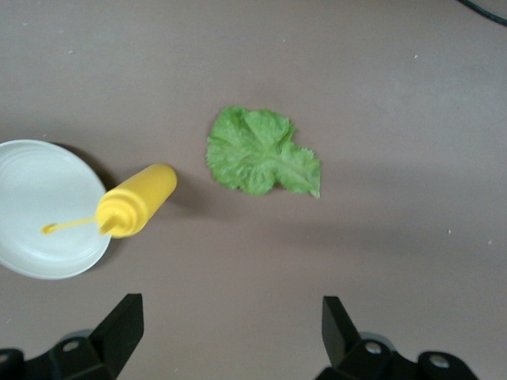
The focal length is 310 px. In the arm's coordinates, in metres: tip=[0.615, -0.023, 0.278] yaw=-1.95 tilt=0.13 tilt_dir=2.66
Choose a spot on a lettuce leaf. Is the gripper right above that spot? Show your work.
Lettuce leaf: pixel (261, 154)
Where the gripper would land: (247, 190)
Gap right in the image: about 0.020 m
Gap up in the image: about 0.048 m
Image right, in the arm's axes = (cos(yaw), sin(yaw)) = (cos(-1.95), sin(-1.95)) = (-0.370, -0.929)
Image up, in the arm's axes = (-sin(yaw), cos(yaw)) = (0.929, -0.370)
Move = gap right * image right + gap up * image up = 0.020 * (-0.370, -0.929) + 0.048 * (0.929, -0.370) = (0.037, -0.036) m
Target = tip + move = (0.615, -0.023) + (0.037, -0.036) = (0.652, -0.059) m
Length of the move = sqrt(0.037^2 + (-0.036)^2) = 0.052 m
Lined up (within 0.02 m)? 0.052 >= 0.02, so no
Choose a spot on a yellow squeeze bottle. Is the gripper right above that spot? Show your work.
Yellow squeeze bottle: pixel (135, 199)
Where the gripper would land: (247, 190)
Gap right in the image: about -0.101 m
Gap up in the image: about 0.022 m (measured in the arm's xy plane; from this camera angle, the point appears below the landing spot)
Image right, in the arm's axes = (cos(yaw), sin(yaw)) = (cos(-1.95), sin(-1.95)) = (-0.370, -0.929)
Image up, in the arm's axes = (-sin(yaw), cos(yaw)) = (0.929, -0.370)
Move = gap right * image right + gap up * image up = -0.101 * (-0.370, -0.929) + 0.022 * (0.929, -0.370) = (0.058, 0.086) m
Target = tip + move = (0.615, -0.023) + (0.058, 0.086) = (0.673, 0.063) m
Length of the move = sqrt(0.058^2 + 0.086^2) = 0.104 m
Lined up (within 0.02 m)? 0.104 >= 0.02, so no
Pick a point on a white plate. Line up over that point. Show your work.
White plate: pixel (32, 237)
Where the gripper would land: (247, 190)
Gap right in the image: about -0.313 m
Gap up in the image: about -0.070 m
Image right, in the arm's axes = (cos(yaw), sin(yaw)) = (cos(-1.95), sin(-1.95)) = (-0.370, -0.929)
Image up, in the arm's axes = (-sin(yaw), cos(yaw)) = (0.929, -0.370)
Move = gap right * image right + gap up * image up = -0.313 * (-0.370, -0.929) + (-0.070) * (0.929, -0.370) = (0.051, 0.317) m
Target = tip + move = (0.615, -0.023) + (0.051, 0.317) = (0.666, 0.294) m
Length of the move = sqrt(0.051^2 + 0.317^2) = 0.321 m
Lined up before moving (within 0.02 m)? 0.321 >= 0.02, so no
